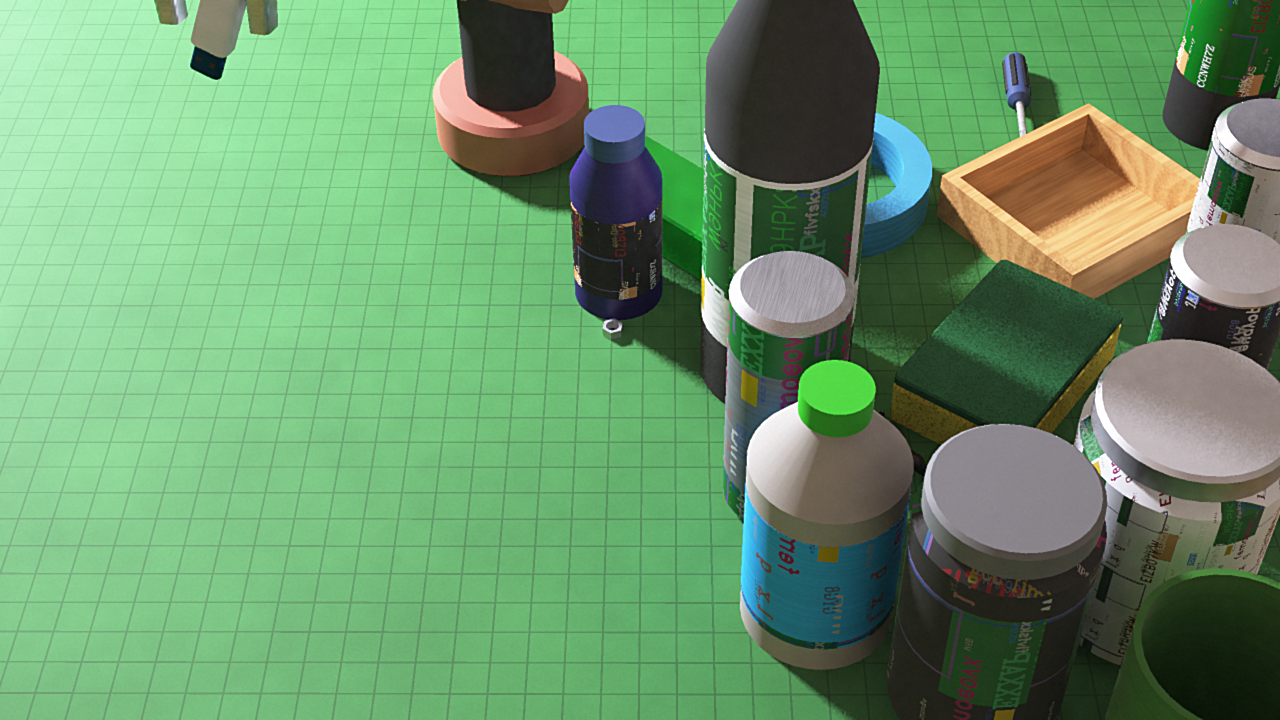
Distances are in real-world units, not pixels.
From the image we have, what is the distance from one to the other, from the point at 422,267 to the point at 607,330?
0.116m

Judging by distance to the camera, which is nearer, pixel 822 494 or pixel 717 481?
pixel 822 494

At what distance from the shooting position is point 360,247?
3.196 ft

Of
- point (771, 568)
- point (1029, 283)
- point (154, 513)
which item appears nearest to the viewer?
point (771, 568)

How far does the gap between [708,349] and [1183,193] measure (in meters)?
0.292

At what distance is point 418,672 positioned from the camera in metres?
0.774

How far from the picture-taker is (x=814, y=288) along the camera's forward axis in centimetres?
74.9

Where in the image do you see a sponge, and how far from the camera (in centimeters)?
(1006,357), 86.3 centimeters

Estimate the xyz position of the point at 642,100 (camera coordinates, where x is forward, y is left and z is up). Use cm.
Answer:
(106.6, -0.2, 15.6)

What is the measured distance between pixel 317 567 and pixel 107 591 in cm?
9.5

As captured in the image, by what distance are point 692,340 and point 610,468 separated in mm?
98

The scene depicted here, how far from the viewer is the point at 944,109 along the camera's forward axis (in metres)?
1.057

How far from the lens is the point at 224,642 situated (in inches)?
30.97

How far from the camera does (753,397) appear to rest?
0.767m

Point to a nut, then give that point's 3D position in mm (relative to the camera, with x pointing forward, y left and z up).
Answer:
(612,324), at (925, 14, 19)

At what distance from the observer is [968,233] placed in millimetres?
970

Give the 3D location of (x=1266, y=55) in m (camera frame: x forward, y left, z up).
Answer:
(0.978, -0.346, 0.168)

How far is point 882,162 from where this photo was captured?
3.321 ft

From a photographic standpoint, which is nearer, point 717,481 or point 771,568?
point 771,568
